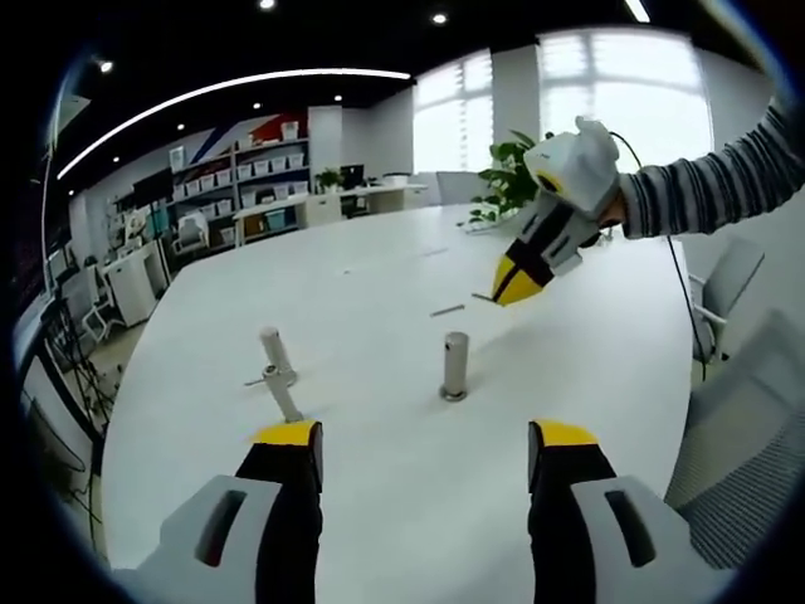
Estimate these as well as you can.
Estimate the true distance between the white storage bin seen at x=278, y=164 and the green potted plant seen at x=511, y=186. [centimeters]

482 cm

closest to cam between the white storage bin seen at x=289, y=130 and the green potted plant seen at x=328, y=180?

The green potted plant

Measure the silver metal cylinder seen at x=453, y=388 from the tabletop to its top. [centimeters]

6 cm

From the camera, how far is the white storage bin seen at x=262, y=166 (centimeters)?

374 cm

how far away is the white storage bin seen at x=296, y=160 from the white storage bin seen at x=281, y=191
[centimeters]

67 cm

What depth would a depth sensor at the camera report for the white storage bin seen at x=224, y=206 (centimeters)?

367 cm

